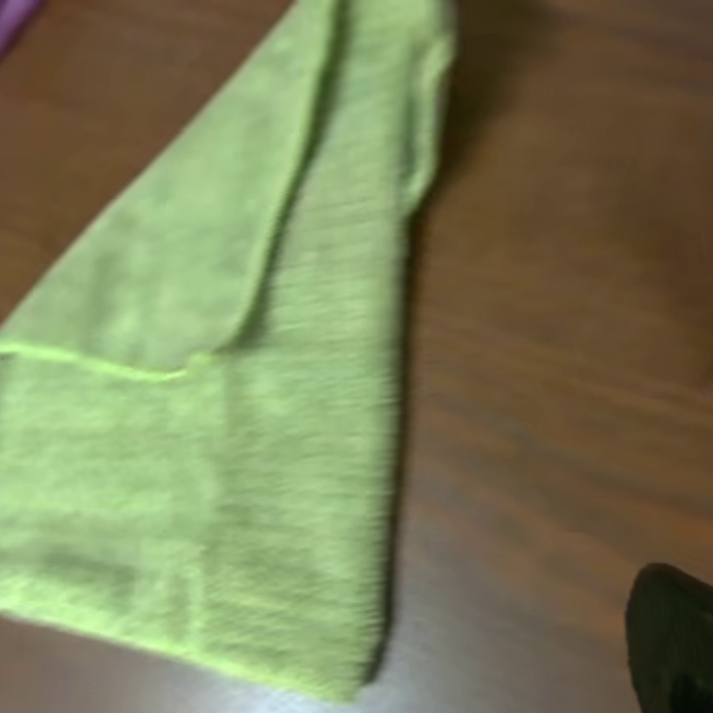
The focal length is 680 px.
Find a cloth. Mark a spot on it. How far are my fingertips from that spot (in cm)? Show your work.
Where the fingertips would meet: at (291, 618), depth ~ 9.5 cm
Cloth: at (186, 371), depth ~ 29.1 cm
Forward = object depth - fingertip depth = 29.1 - 9.5 = 19.6 cm
Right of the fingertips ~ -4.6 cm
Down from the fingertips ~ -3.5 cm
Straight-line distance = sqrt(forward**2 + right**2 + down**2) = sqrt(19.6**2 + (-4.6)**2 + (-3.5)**2) = 20.4 cm
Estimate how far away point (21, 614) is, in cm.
30.4
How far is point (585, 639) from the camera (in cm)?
21.8
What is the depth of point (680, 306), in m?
0.22
